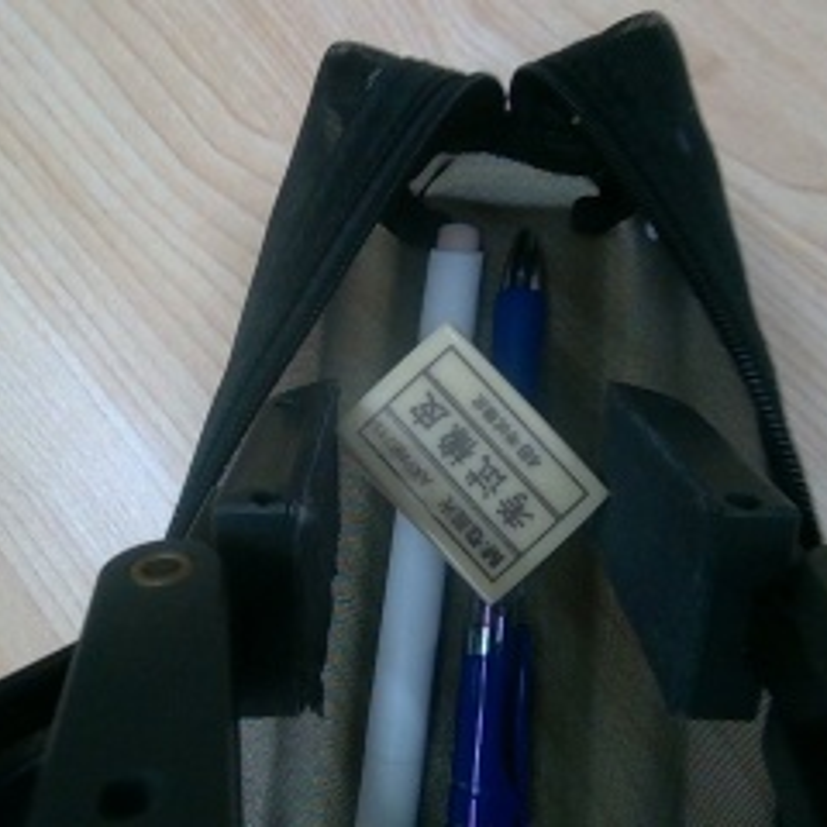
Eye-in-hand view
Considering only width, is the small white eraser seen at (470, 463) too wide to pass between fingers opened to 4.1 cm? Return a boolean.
false

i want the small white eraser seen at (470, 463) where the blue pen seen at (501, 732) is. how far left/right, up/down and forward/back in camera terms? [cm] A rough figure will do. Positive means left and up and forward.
[-1, -6, 5]

